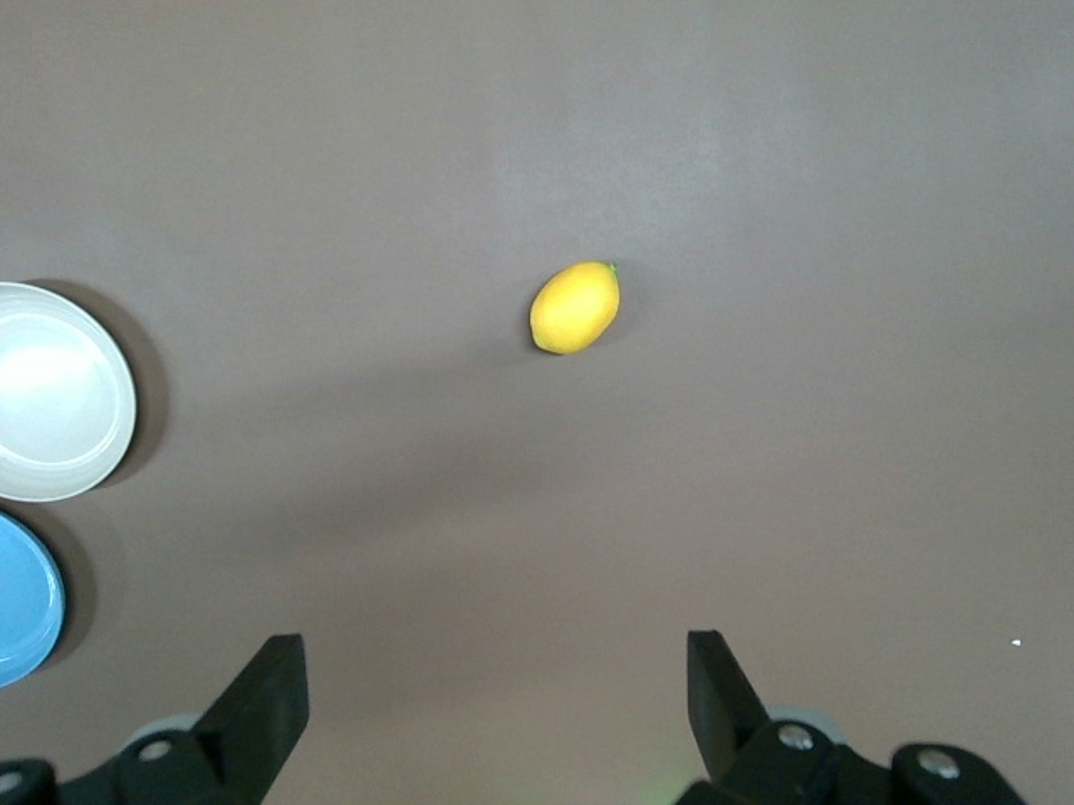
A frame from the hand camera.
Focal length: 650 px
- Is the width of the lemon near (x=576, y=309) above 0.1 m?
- no
